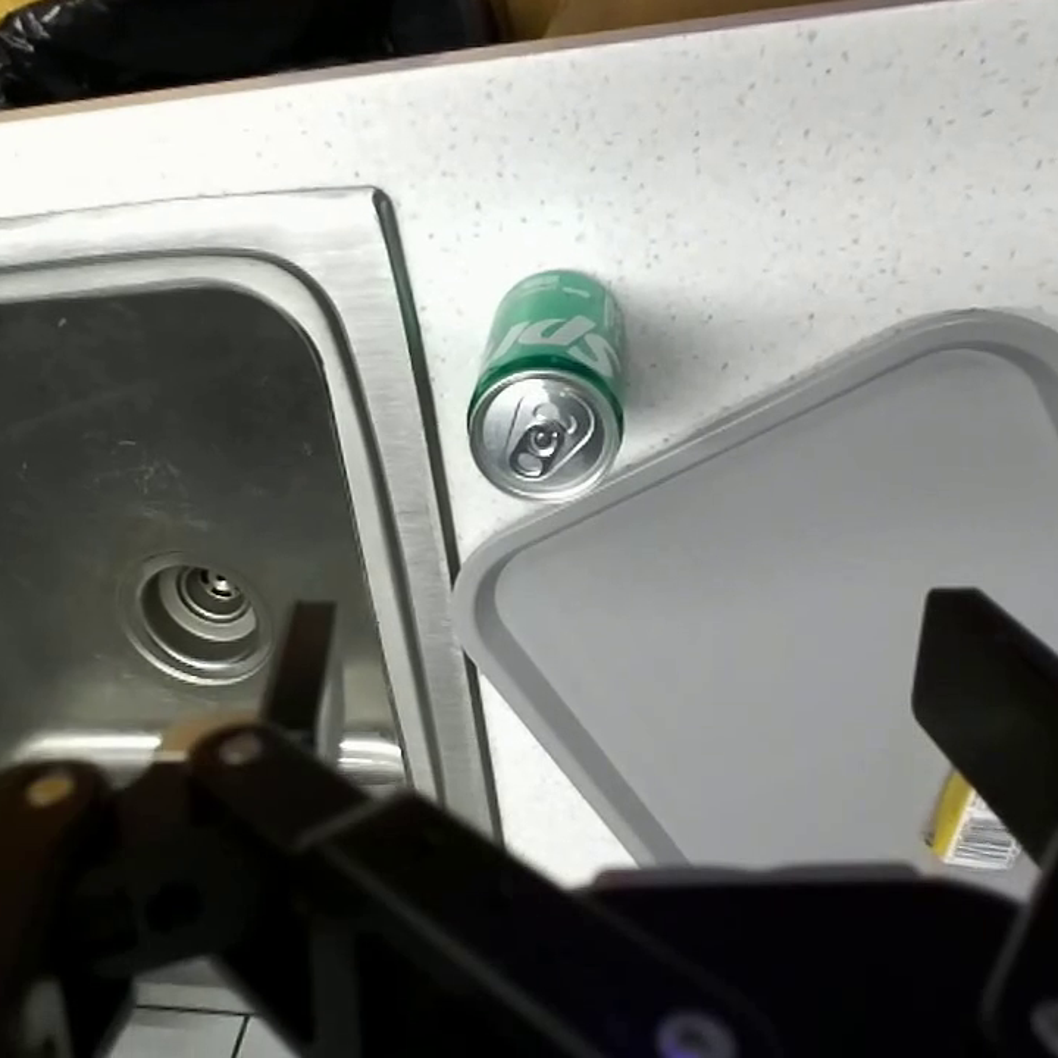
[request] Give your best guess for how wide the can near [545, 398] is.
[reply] 50 mm, roughly.
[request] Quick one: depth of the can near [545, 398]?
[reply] Maybe 378 mm.
